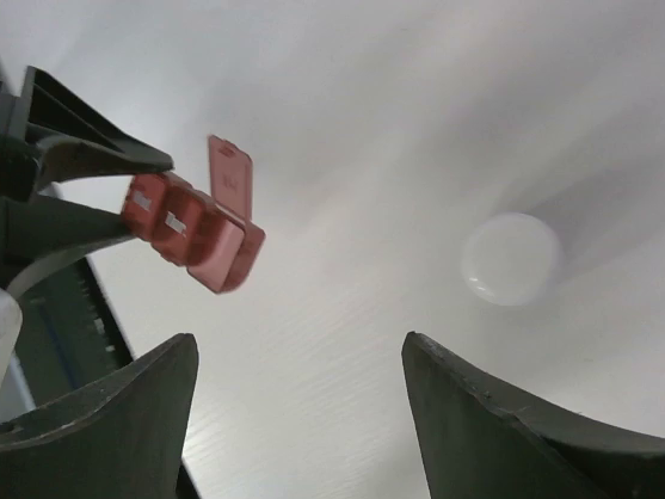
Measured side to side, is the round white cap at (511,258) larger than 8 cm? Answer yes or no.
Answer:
no
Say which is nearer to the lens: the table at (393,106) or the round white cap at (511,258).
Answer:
round white cap
